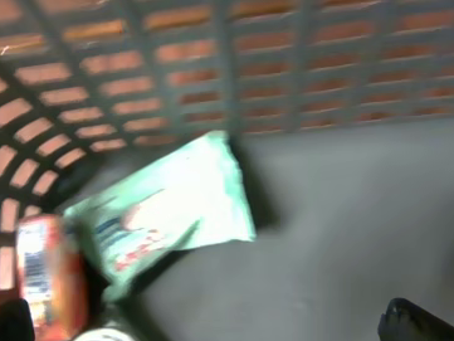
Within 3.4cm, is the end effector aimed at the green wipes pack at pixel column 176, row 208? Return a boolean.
False
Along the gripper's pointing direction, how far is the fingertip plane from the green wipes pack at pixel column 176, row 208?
15.1cm.
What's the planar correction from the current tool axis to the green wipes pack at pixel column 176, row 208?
Left 1.6cm / down 5.6cm.
